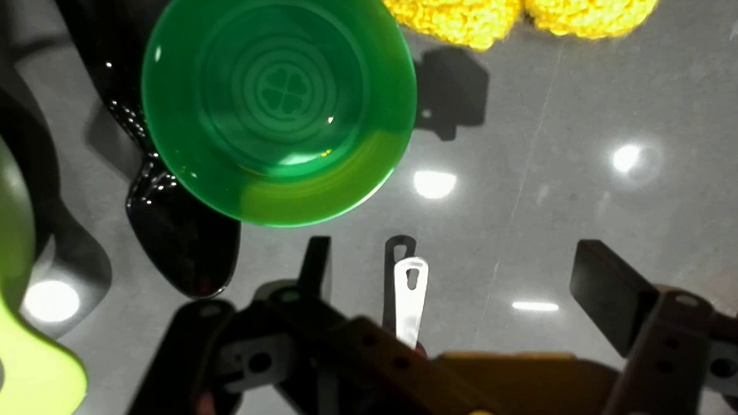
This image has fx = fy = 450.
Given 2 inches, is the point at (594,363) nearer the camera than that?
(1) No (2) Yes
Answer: (1) No
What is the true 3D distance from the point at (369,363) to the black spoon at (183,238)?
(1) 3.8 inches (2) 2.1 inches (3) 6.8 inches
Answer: (3) 6.8 inches
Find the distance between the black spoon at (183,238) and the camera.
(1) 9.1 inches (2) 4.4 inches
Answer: (1) 9.1 inches
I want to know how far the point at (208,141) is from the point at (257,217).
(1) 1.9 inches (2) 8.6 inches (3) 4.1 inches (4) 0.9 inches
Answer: (1) 1.9 inches
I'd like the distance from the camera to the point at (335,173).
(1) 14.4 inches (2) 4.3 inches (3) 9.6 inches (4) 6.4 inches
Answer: (3) 9.6 inches
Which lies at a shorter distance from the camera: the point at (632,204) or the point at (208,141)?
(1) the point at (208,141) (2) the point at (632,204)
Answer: (1) the point at (208,141)
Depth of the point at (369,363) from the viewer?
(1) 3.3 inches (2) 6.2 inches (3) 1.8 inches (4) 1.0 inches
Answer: (1) 3.3 inches
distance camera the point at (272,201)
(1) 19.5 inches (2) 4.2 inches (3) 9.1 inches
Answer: (3) 9.1 inches
